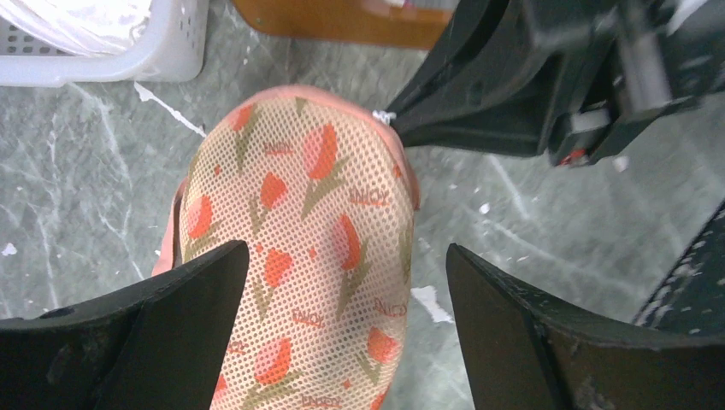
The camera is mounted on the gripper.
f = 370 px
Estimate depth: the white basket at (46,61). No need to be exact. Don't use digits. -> Twenty centimetres
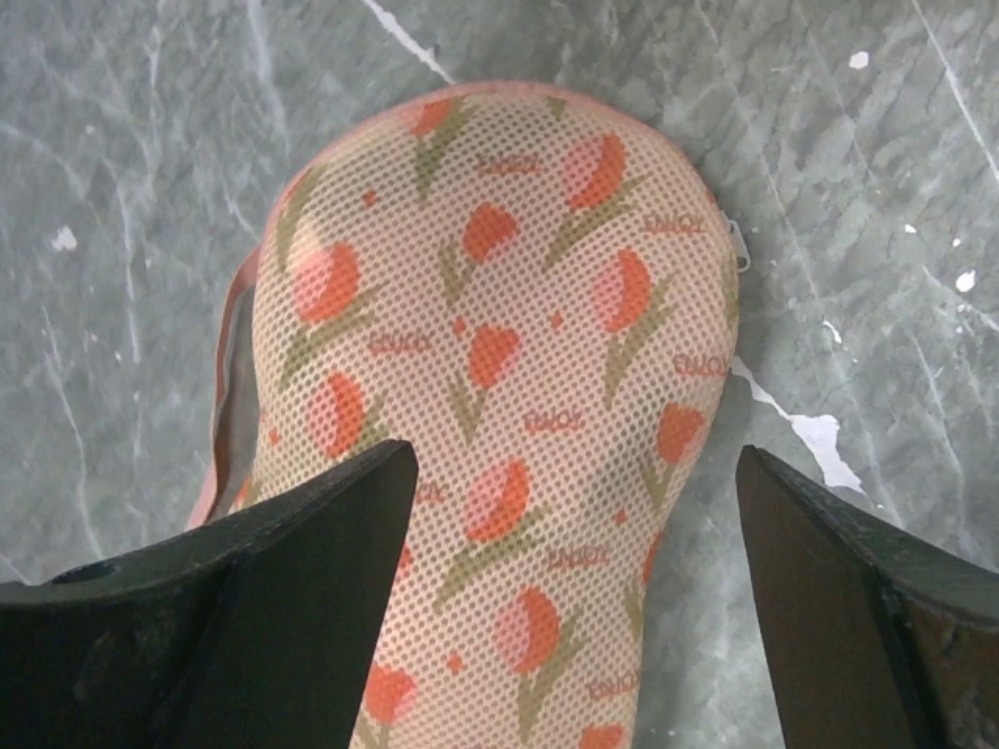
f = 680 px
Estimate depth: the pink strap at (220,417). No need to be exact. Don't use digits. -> Thirty centimetres
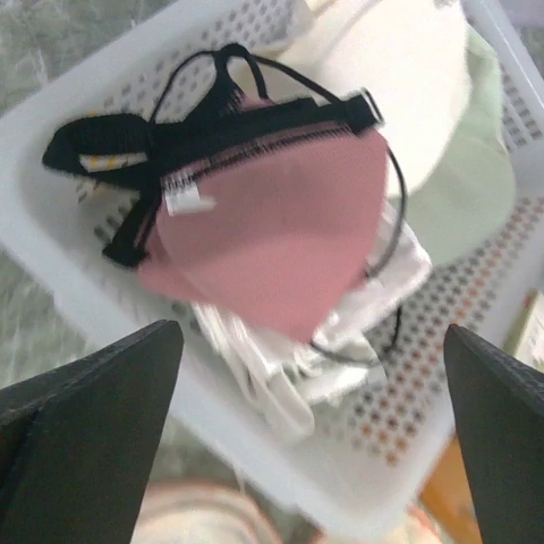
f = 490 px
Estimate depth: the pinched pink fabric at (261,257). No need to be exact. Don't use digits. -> Twenty-five centimetres
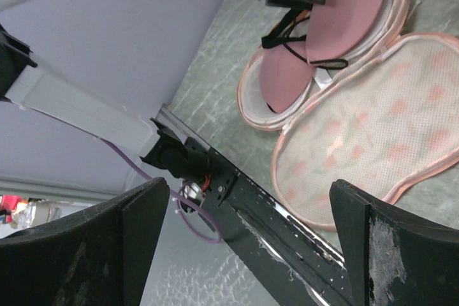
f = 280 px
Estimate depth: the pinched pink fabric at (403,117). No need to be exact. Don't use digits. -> Thirty-six centimetres
